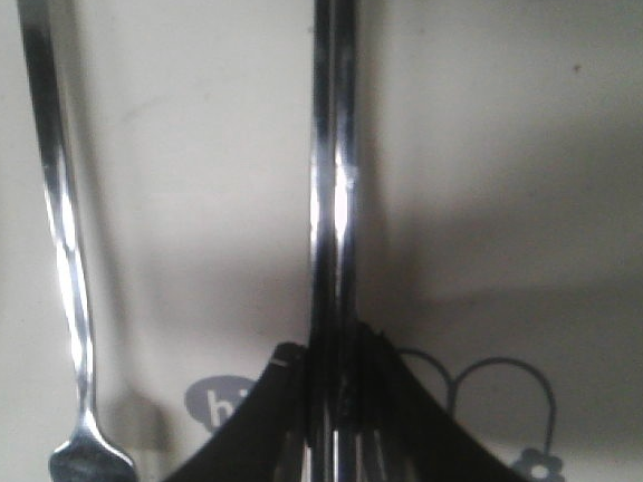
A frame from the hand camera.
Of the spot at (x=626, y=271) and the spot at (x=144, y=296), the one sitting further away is the spot at (x=144, y=296).
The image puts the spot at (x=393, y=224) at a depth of 12.2 cm.
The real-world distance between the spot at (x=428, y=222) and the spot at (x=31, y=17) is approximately 9.9 cm.
